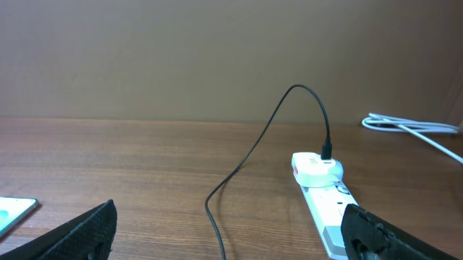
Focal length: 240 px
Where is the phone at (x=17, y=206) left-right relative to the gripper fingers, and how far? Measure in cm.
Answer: That's 32 cm to the left.
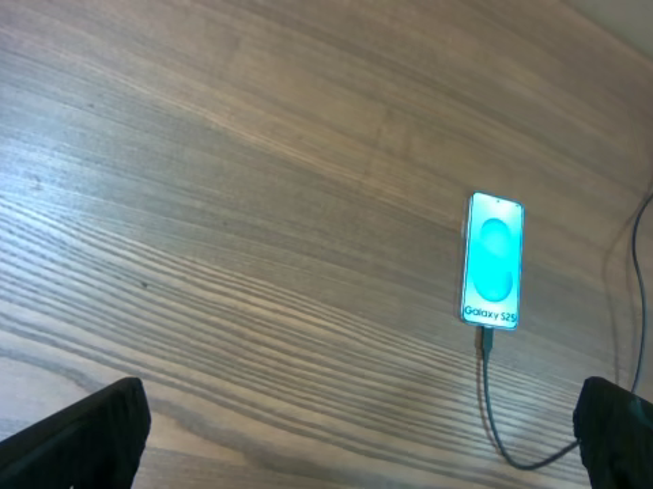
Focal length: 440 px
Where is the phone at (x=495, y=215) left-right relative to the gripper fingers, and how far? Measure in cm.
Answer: That's 15 cm to the right.
